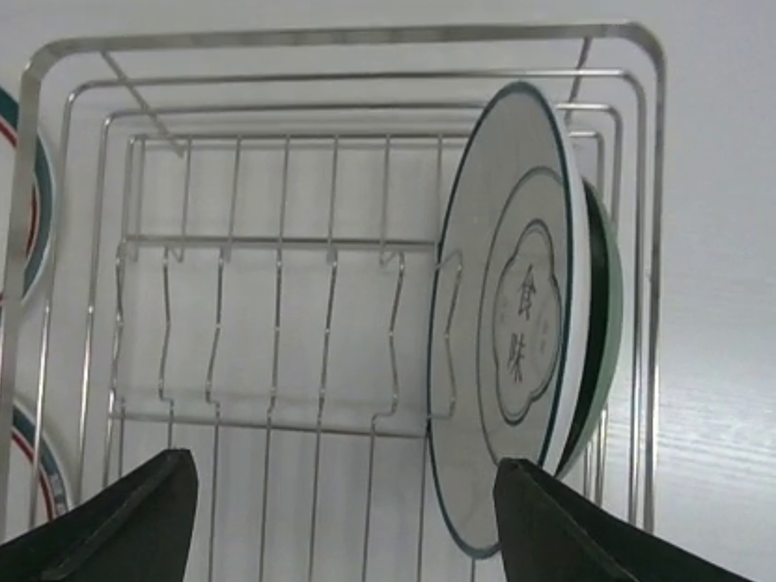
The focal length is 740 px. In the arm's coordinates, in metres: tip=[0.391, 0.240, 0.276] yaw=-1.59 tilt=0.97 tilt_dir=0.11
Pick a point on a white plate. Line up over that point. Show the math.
White plate: at (515, 228)
Where the gripper would land: (437, 454)
Error right in the image ≈ 0.043 m
Error up in the image ≈ 0.097 m
Image right, in the arm's axes = (cos(yaw), sin(yaw)) = (cos(-1.59), sin(-1.59)) = (-0.019, -1.000)
Image up, in the arm's axes = (-sin(yaw), cos(yaw)) = (1.000, -0.019)
Move = error right * image right + error up * image up = 0.043 * (-0.019, -1.000) + 0.097 * (1.000, -0.019) = (0.096, -0.045) m
Target = tip + move = (0.391, 0.240) + (0.096, -0.045) = (0.487, 0.195) m
Distance to move = sqrt(0.096^2 + (-0.045)^2) = 0.106 m
Lined up before the move (within 0.02 m)? 0.106 >= 0.02, so no
